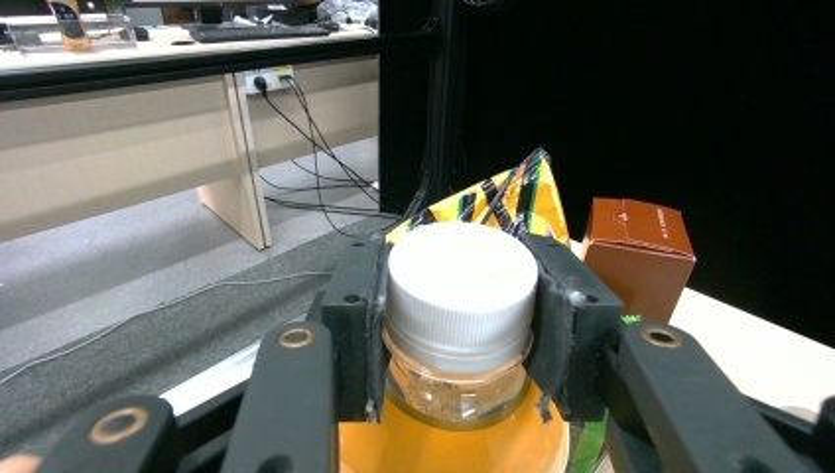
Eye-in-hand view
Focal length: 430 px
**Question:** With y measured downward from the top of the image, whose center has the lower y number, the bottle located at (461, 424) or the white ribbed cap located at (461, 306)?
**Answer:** The white ribbed cap.

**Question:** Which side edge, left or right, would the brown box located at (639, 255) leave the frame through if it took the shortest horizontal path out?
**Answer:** Right.

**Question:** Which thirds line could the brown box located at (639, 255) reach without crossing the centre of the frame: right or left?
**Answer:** Right.

